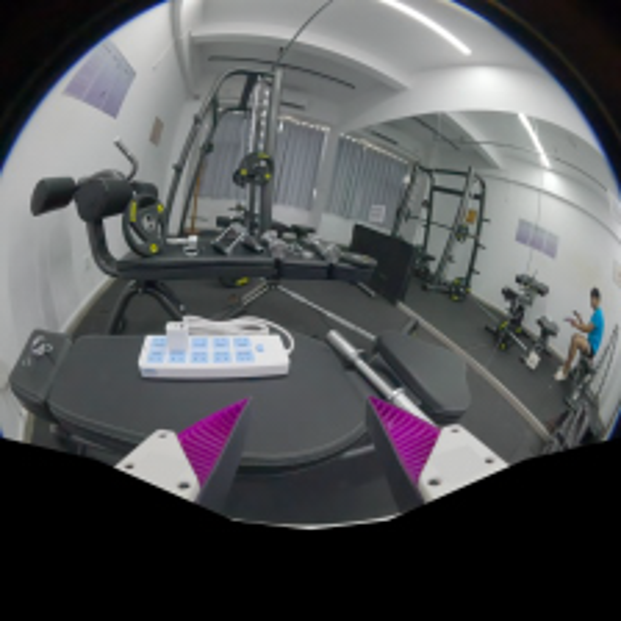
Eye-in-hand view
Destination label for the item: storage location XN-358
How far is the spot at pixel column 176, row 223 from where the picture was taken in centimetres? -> ~348 cm
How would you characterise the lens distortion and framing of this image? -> Wide fisheye view with dark, curved borders
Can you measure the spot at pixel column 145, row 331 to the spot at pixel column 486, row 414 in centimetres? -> ~229 cm
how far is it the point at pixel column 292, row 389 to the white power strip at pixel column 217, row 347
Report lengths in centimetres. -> ~16 cm
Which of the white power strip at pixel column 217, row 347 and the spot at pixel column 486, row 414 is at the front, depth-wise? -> the white power strip at pixel column 217, row 347
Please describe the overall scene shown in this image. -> The image shows an indoor gym with white walls, dark flooring and various pieces of weight-training equipment. A white power strip with a coiled cable rests on a black padded surface in the foreground, in front of the two gripper fingers. A large mirror on the right reflects equipment and a person in a blue top.
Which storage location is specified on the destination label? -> The specified storage location is XN-358.
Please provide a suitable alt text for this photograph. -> A gripper with magenta ridged fingers faces a padded black surface in a room of exercise equipment.
